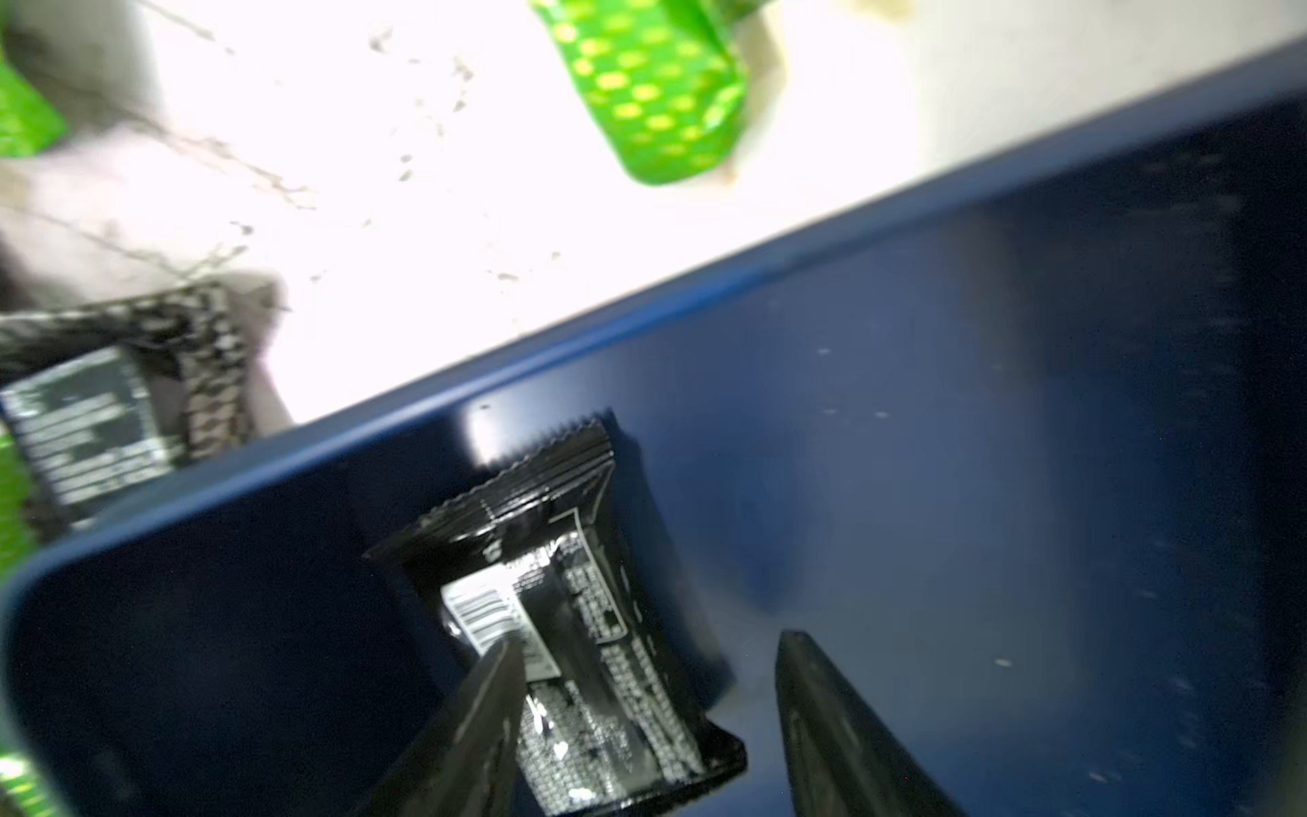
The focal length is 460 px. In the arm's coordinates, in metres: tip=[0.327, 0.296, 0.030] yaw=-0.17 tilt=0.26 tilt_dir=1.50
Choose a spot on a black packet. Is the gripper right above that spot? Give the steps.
Black packet: at (514, 559)
Spot straight below the gripper: (650, 662)
Error right in the image ≈ -0.027 m
Error up in the image ≈ 0.022 m
Image right, in the arm's axes = (cos(yaw), sin(yaw)) = (cos(-0.17), sin(-0.17)) = (0.986, -0.169)
Image up, in the arm's axes = (-sin(yaw), cos(yaw)) = (0.169, 0.986)
Move = error right · image right + error up · image up = -0.027 · (0.986, -0.169) + 0.022 · (0.169, 0.986) = (-0.023, 0.026) m
Target = tip + move = (0.327, 0.296) + (-0.023, 0.026) = (0.304, 0.322) m
Distance to move = √((-0.023)² + 0.026²) = 0.035 m
Lined up (within 0.02 m)? 0.035 ≥ 0.02, so no
